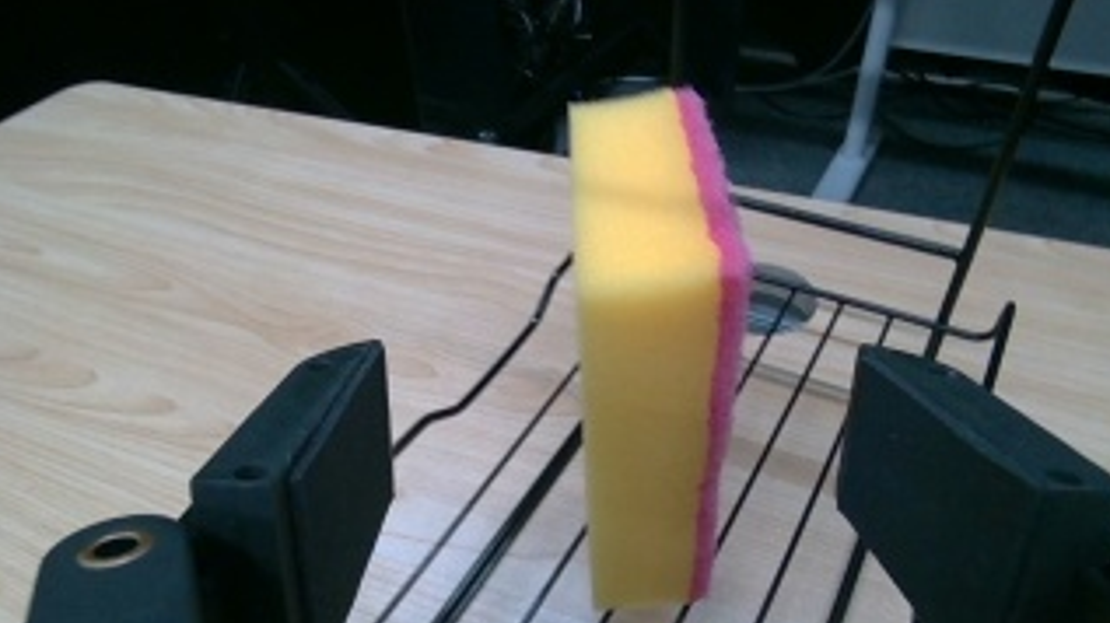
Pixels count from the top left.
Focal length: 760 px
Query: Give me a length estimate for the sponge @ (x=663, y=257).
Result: 12 cm
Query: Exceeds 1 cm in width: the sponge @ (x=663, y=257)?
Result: yep
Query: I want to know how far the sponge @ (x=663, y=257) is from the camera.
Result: 13 cm
